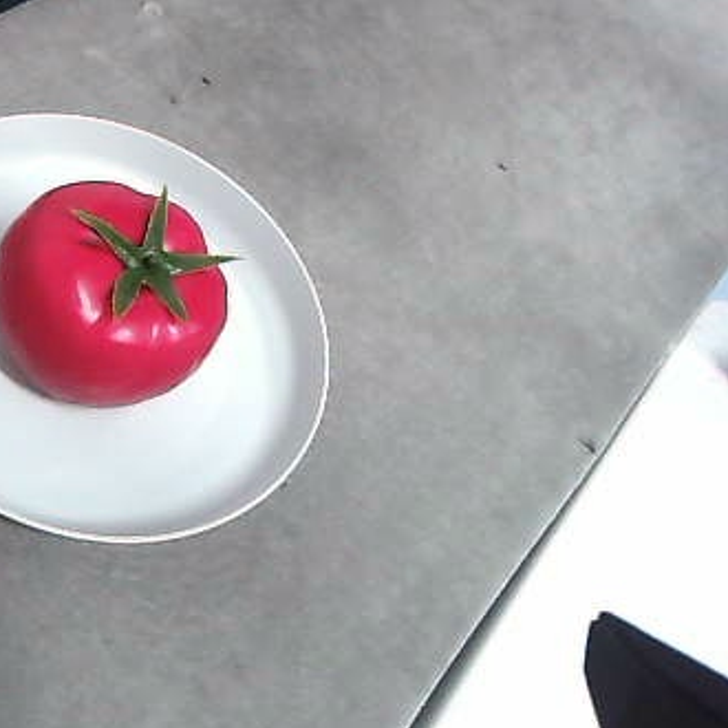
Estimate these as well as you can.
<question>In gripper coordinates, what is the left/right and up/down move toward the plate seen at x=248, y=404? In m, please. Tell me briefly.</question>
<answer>You'd move 0.010 m right and 0.070 m down.</answer>
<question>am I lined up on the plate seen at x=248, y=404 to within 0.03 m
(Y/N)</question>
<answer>N</answer>
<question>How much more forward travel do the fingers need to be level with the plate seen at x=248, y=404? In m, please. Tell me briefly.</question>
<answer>Something like 0.273 m.</answer>
